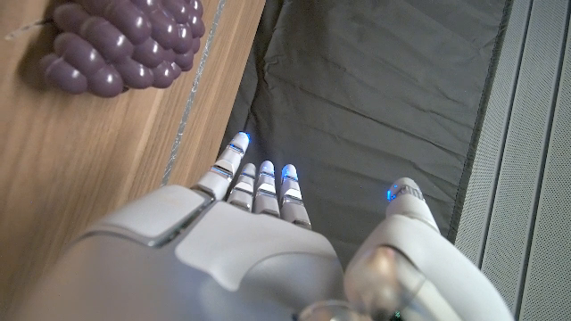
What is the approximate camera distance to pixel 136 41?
0.399 ft

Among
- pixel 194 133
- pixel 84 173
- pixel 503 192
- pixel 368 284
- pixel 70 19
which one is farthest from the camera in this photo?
pixel 503 192

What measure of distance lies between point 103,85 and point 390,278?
17.0 centimetres

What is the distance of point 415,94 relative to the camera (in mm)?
669

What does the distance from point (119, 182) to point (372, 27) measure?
2.528ft

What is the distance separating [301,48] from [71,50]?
0.602m

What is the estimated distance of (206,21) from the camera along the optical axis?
0.943 ft

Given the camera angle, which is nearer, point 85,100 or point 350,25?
point 85,100

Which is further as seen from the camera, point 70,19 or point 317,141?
point 317,141

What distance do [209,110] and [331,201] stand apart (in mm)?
419

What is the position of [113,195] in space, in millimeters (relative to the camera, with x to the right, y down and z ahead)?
(-180, 27, 204)

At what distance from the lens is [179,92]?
268mm

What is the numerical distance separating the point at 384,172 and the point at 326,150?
206mm

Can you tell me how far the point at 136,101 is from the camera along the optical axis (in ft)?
0.645

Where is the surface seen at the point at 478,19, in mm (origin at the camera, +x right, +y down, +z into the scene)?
(679, -491, 710)

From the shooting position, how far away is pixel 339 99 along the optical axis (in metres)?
0.627

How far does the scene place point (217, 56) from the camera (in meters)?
0.360

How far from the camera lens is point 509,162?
4.117 ft

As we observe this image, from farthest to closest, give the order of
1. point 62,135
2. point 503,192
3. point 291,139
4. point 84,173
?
point 503,192, point 291,139, point 84,173, point 62,135

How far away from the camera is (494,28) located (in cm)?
71.9

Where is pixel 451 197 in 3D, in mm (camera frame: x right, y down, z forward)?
(554, 95, 678)

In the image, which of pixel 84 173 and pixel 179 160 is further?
pixel 179 160

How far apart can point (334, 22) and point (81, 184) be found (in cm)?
71.4
